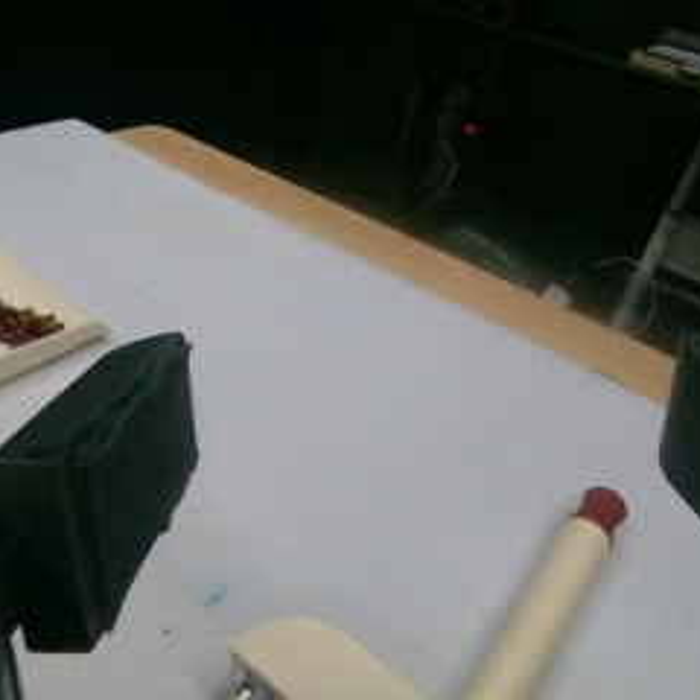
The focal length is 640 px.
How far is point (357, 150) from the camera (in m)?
1.639
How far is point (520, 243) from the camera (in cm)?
196.9
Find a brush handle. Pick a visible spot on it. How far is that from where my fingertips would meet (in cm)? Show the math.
Where the fingertips would meet: at (428, 386), depth ≈ 11.2 cm
Brush handle: at (596, 520), depth ≈ 28.5 cm
Forward = object depth − fingertip depth = 28.5 − 11.2 = 17.3 cm
Right of the fingertips ≈ 8.9 cm
Down from the fingertips ≈ 7.1 cm
Distance = √(forward² + right² + down²) = √(17.3² + 8.9² + 7.1²) = 20.7 cm
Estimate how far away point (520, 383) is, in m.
0.397
